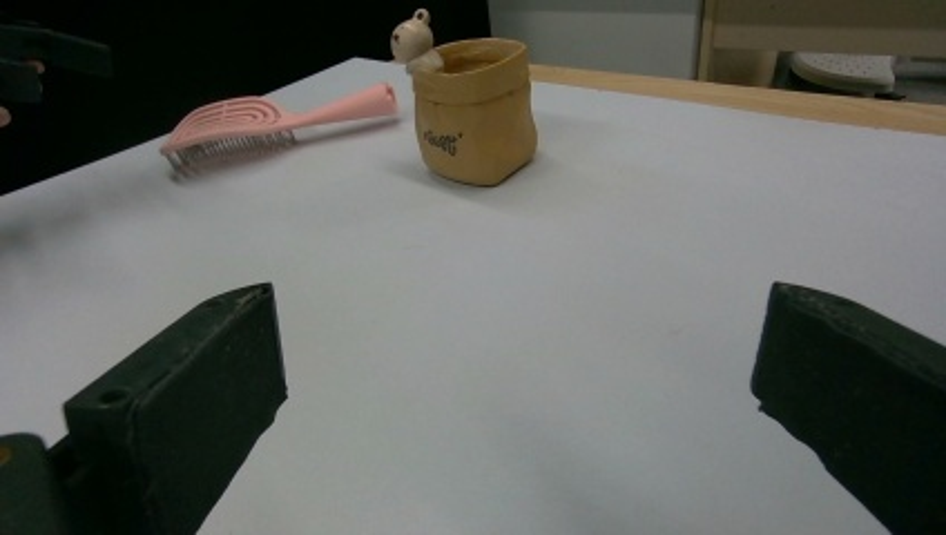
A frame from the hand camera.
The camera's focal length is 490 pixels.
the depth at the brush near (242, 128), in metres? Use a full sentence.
The depth of the brush near (242, 128) is 0.427 m.

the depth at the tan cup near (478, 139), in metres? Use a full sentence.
The depth of the tan cup near (478, 139) is 0.301 m.

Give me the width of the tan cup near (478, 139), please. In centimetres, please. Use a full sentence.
A grasp on the tan cup near (478, 139) requires a jaw opening of about 7.5 cm.

